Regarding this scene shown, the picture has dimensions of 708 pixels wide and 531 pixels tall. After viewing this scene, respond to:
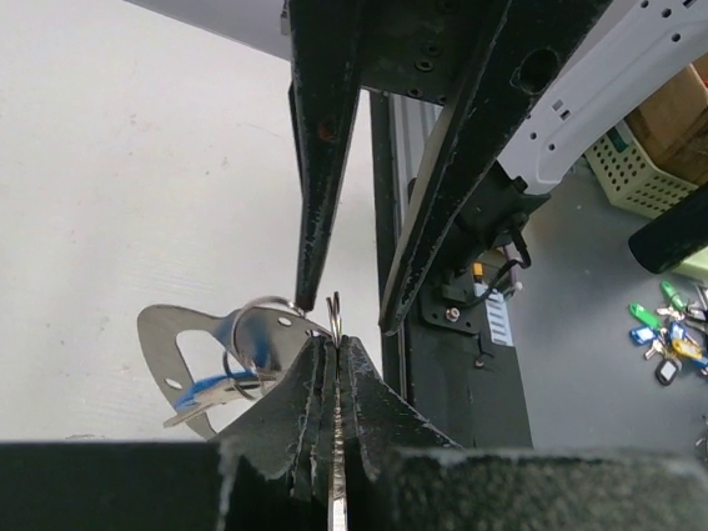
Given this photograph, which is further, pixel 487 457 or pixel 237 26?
pixel 237 26

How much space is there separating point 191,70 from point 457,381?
430 millimetres

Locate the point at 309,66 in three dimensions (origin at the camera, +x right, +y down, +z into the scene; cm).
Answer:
(-1.0, -4.6, 12.6)

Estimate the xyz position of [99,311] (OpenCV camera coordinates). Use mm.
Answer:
(-193, 35, 405)

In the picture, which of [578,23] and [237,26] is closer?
[578,23]

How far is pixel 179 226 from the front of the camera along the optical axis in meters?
0.476

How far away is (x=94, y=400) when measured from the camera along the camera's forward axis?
36.9 centimetres

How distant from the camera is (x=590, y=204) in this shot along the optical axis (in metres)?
0.808

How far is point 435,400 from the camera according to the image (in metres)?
0.495

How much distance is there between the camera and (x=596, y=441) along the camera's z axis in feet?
1.823

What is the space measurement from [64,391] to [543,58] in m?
0.367

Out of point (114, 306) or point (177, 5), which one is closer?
point (114, 306)

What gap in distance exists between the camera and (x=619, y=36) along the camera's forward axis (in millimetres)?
420

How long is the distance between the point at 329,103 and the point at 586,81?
15.07 inches

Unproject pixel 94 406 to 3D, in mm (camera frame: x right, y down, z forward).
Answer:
(-180, 98, 367)

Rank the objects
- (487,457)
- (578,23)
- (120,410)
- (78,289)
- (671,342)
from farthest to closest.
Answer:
(671,342)
(78,289)
(120,410)
(578,23)
(487,457)

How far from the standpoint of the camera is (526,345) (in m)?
0.587

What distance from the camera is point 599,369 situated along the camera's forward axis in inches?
24.36

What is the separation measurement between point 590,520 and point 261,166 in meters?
0.551

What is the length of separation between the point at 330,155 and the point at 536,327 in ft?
1.736

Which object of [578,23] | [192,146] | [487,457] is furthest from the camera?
[192,146]

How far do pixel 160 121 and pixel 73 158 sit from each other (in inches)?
3.79

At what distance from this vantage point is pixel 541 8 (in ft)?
0.373
